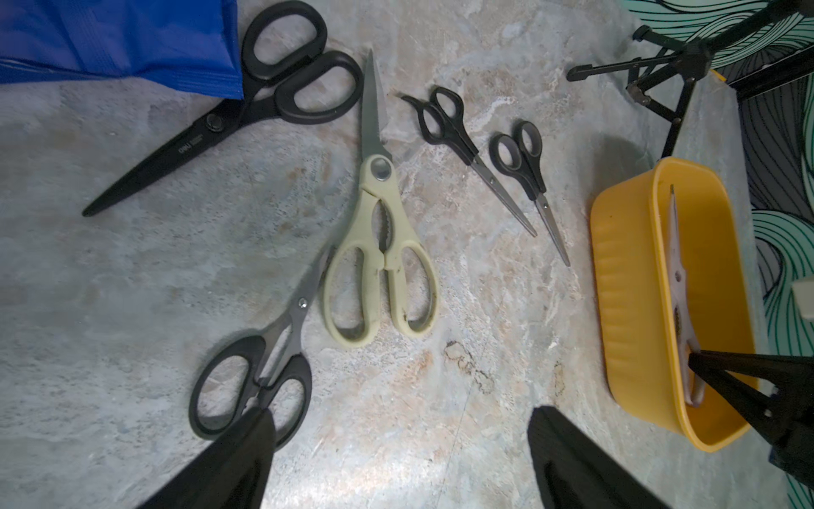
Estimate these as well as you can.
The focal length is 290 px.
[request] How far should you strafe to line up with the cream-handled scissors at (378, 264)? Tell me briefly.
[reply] 1.5cm left.
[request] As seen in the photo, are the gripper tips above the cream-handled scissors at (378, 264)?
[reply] No.
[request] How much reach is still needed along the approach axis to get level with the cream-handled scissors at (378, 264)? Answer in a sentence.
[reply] That'd be 10.4cm.
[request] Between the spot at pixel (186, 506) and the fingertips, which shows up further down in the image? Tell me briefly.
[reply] In the image, the spot at pixel (186, 506) appears further down.
